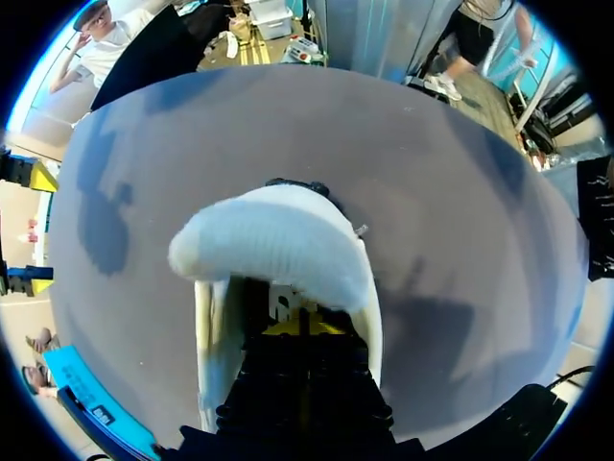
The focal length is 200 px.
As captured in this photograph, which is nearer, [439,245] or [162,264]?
[439,245]

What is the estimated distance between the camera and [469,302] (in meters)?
0.137

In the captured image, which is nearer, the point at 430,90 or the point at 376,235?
the point at 376,235

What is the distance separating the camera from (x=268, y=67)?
17.3 centimetres

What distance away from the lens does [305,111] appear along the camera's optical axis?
0.164m

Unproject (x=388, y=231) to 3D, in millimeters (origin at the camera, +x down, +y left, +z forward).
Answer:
(-2, -64, 150)

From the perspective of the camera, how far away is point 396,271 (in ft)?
0.481

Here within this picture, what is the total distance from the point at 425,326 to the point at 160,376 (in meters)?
0.302

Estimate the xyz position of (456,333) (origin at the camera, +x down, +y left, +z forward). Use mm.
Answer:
(93, -142, 135)

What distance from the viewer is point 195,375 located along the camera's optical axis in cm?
15.4

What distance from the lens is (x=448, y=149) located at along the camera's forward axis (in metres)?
0.149

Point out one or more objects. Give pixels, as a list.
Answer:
- shoe (278, 245)

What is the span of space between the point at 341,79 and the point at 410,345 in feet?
0.866

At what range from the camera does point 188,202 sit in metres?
0.167

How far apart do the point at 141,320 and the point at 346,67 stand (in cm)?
65.7

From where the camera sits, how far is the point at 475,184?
0.144 m

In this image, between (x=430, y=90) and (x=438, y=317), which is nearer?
(x=438, y=317)

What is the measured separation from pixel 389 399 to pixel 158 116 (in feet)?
1.389
